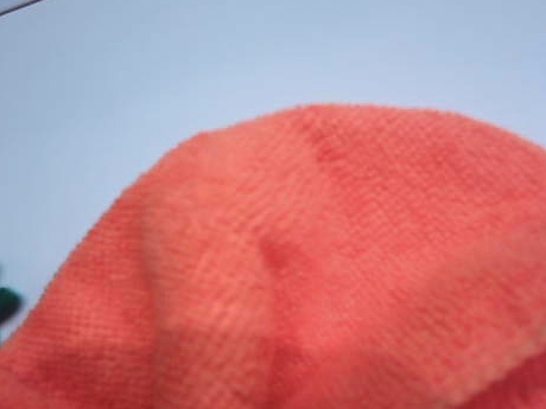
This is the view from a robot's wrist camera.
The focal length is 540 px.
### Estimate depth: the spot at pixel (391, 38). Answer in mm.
153 millimetres from the camera.

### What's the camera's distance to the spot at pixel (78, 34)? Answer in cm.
Around 18.5 centimetres.

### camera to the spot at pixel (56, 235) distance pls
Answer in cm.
Close to 14.2 centimetres.

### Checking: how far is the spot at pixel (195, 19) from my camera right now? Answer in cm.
Somewhere near 17.6 centimetres.

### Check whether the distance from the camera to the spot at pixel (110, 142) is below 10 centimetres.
no

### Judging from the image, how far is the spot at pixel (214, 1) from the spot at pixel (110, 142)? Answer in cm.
Roughly 6.0 centimetres.

